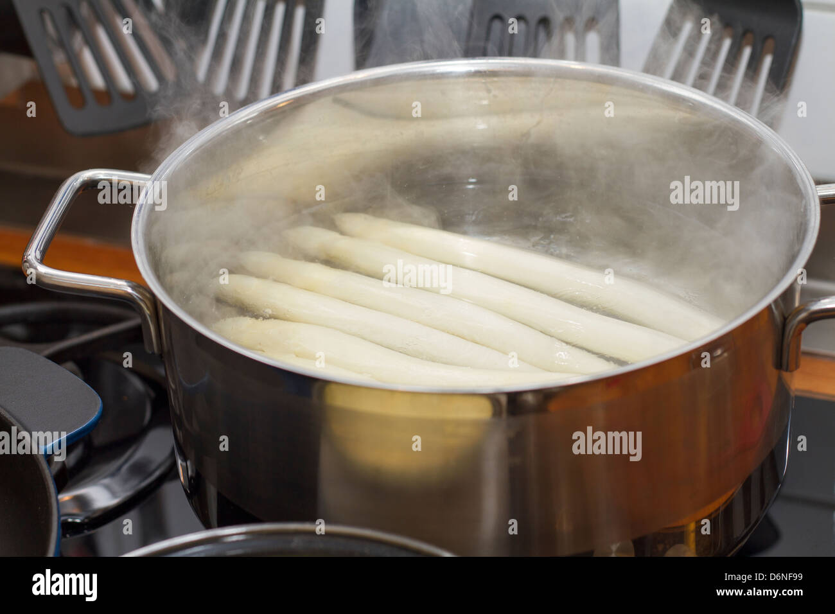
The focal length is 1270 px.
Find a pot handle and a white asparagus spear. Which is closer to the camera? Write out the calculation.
Pot handle: pixel (84, 279), depth ≈ 40.9 cm
White asparagus spear: pixel (490, 293), depth ≈ 50.5 cm
Depths: 40.9 < 50.5
Closer to the camera: pot handle
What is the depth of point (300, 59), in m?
0.607
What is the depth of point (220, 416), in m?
0.388
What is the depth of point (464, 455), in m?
0.359
